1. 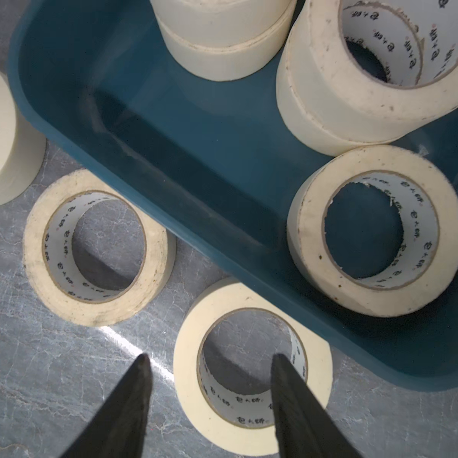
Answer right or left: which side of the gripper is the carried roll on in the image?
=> right
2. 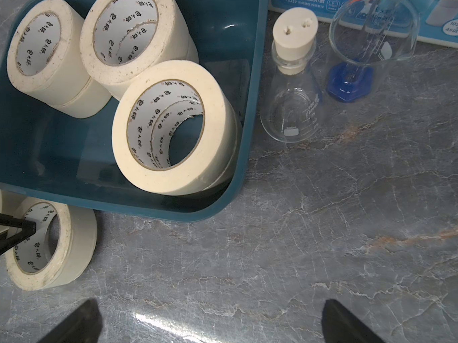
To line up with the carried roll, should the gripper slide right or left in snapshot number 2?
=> left
